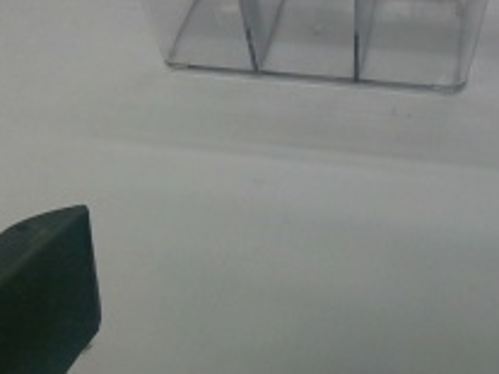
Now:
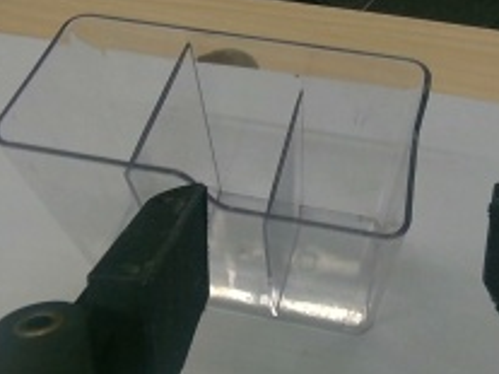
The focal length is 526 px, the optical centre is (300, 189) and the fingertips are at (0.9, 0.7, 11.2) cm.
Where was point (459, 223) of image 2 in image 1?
out of view
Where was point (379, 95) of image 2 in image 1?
out of view
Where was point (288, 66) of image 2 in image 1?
out of view
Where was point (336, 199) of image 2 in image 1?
out of view
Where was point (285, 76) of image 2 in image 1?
out of view
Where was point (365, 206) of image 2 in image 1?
out of view
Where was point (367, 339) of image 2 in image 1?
[462, 98]
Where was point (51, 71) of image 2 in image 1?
out of view
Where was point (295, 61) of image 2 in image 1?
out of view
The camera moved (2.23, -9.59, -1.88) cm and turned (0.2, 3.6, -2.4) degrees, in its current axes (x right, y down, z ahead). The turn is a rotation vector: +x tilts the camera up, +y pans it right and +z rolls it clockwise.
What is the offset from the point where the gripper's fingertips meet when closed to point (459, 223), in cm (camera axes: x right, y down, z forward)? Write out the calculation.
In image 1: out of view, so can't triangulate
Estimated depth ≈ 25.8 cm
Right of the camera = (x - centre x) * depth / focal length = (459 - 300) * 25.8 / 526 = 7.8 cm
Down from the camera = (y - centre y) * depth / focal length = (223 - 189) * 25.8 / 526 = 1.7 cm
From the fingertips = (right, down, depth) - fingertips = (7.8, 1.7, 25.8) - (0.9, 0.7, 11.2) = (6.9, 1.0, 14.6) cm
Would closing now pinch that exact spot? no
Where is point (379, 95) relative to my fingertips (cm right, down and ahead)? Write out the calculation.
In image 1: out of view, so can't triangulate
Estimated depth ≈ 19.2 cm
Right of the camera = (x - centre x) * depth / focal length = (379 - 300) * 19.2 / 526 = 2.9 cm
Down from the camera = (y - centre y) * depth / focal length = (95 - 189) * 19.2 / 526 = -3.4 cm
From the fingertips = (right, down, depth) - fingertips = (2.9, -3.4, 19.2) - (0.9, 0.7, 11.2) = (2.0, -4.1, 8.0) cm
Would closing now pinch that exact spot? no
